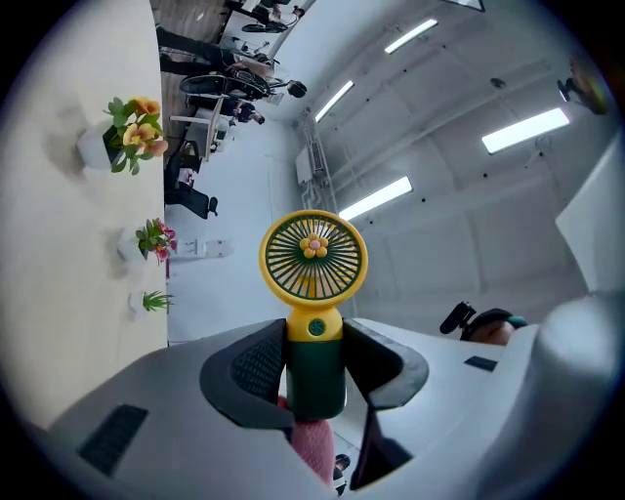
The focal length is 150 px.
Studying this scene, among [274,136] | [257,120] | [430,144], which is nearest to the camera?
[430,144]

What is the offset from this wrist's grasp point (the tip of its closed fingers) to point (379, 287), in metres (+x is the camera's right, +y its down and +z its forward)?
(1.417, 0.807, 2.858)

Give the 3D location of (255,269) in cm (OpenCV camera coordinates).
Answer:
(-113.5, 42.3, 279.2)

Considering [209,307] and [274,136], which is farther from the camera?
[274,136]

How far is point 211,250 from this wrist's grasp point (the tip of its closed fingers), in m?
2.732

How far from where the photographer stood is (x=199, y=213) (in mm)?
1812

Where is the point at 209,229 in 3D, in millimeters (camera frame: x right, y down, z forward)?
(-1883, -322, 2370)

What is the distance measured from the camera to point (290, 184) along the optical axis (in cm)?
384.1

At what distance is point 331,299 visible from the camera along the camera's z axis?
0.290 feet

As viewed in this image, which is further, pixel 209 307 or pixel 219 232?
pixel 219 232

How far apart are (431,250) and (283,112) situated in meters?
5.599

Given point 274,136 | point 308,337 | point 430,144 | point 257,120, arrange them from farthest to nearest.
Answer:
1. point 274,136
2. point 257,120
3. point 430,144
4. point 308,337

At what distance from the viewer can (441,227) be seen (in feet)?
6.479

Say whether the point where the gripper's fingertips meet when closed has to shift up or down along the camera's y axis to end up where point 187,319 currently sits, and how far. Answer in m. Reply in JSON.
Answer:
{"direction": "down", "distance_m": 1.116}

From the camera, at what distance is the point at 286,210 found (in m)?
3.588

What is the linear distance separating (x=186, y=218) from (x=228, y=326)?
2.051 meters

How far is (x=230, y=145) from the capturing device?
2.899m

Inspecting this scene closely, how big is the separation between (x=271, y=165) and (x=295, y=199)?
1130 mm

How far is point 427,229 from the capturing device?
218.0 centimetres

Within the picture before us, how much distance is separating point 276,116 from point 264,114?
1.401 ft

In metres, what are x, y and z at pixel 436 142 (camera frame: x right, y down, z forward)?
(2.131, -1.833, 1.789)

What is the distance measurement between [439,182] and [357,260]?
2970 mm

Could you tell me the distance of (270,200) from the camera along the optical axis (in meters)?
3.360

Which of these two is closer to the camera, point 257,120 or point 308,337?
point 308,337

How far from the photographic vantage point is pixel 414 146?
82.70 inches

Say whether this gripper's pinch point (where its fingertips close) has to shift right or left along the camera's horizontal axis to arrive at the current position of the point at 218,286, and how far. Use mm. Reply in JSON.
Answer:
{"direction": "left", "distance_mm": 1656}

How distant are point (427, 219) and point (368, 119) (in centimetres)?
259.0
